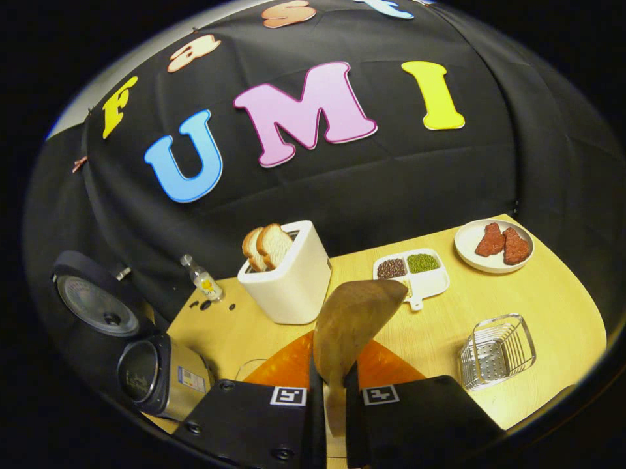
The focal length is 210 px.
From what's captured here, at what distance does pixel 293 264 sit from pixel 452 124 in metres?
0.672

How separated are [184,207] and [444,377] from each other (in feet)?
2.576

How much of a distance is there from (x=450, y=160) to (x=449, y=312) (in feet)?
1.747

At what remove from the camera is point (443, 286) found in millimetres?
329

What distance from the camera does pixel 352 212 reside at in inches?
24.59

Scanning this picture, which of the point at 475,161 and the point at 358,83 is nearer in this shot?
the point at 358,83

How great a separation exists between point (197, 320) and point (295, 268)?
1.533 feet

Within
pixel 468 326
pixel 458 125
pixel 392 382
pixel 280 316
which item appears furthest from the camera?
pixel 458 125

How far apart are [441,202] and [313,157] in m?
0.443

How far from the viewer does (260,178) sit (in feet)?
1.907

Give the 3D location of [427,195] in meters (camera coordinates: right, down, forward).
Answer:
(0.362, -0.146, 0.585)

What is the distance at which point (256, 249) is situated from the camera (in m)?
0.362

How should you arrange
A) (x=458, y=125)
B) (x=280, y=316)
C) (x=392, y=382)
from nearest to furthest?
1. (x=392, y=382)
2. (x=280, y=316)
3. (x=458, y=125)

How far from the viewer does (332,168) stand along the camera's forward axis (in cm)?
56.4

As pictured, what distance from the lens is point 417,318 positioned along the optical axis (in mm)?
305

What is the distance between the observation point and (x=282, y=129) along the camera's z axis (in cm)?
51.2

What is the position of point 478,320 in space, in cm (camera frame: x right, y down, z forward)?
(26.9, 16.1, 23.6)

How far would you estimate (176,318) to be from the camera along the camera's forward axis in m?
0.603

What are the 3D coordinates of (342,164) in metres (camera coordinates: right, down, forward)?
(0.081, -0.226, 0.557)

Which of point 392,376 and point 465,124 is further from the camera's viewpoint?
point 465,124

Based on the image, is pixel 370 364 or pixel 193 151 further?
pixel 193 151

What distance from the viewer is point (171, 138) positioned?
50.0cm

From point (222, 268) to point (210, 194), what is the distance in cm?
32.4
